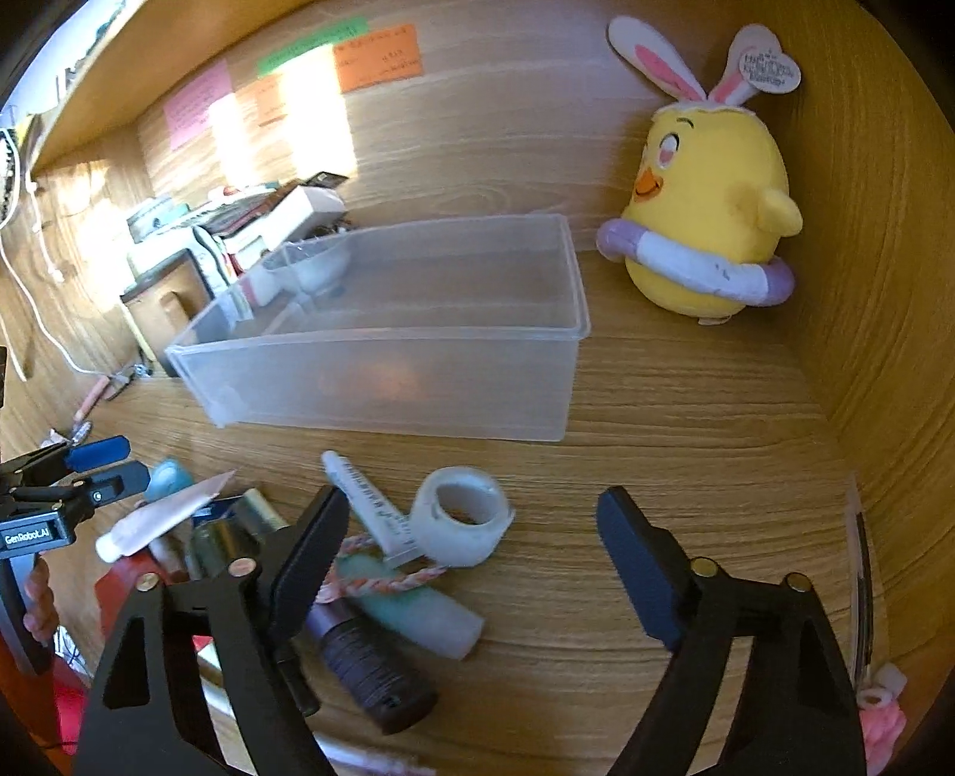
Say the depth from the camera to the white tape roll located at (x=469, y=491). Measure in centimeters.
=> 15.2
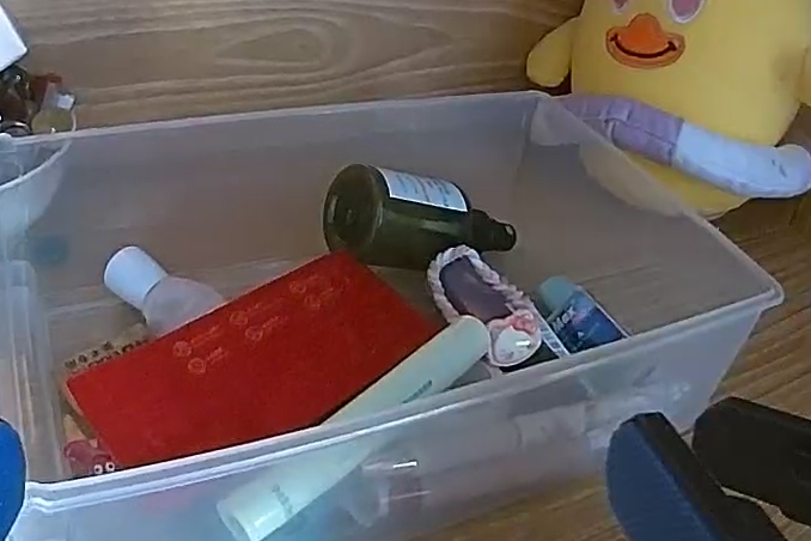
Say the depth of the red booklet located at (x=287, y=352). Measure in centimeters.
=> 24.0
